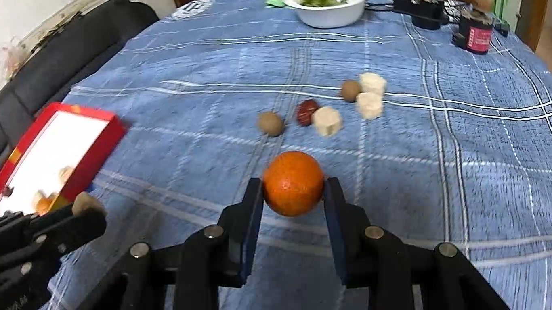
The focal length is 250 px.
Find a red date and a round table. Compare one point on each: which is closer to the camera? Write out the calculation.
Red date: at (307, 112), depth ≈ 22.4 cm
Round table: at (496, 180), depth ≈ 14.7 cm
Depths: 14.7 < 22.4
Closer: round table
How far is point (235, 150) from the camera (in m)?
0.217
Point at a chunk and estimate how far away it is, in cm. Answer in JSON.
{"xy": [85, 203], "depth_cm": 11.0}
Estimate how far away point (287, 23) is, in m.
0.414
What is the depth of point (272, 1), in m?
0.493
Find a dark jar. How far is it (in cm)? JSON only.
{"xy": [476, 33], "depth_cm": 26.5}
